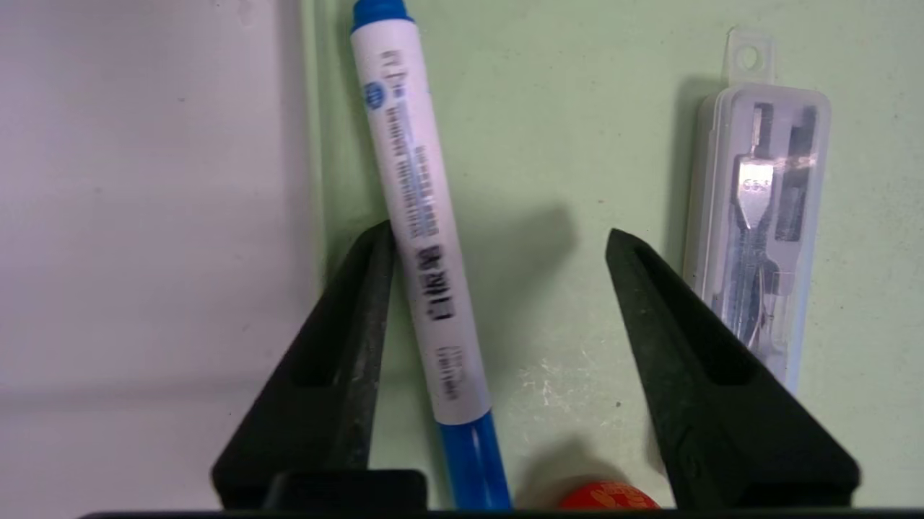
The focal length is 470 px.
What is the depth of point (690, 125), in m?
0.125
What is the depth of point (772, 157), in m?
0.127
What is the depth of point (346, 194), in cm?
11.1
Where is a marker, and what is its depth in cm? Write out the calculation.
Position in the image: (386, 37)
Edges: (402, 260), (459, 249)
Size in the image = √((459 − 402)² + (260 − 249)²) = 58 px
Physical size ≈ 1.3 cm
Distance from the camera = focal length × physical size / size in the image = 470 × 1.3 / 58 = 10.5 cm
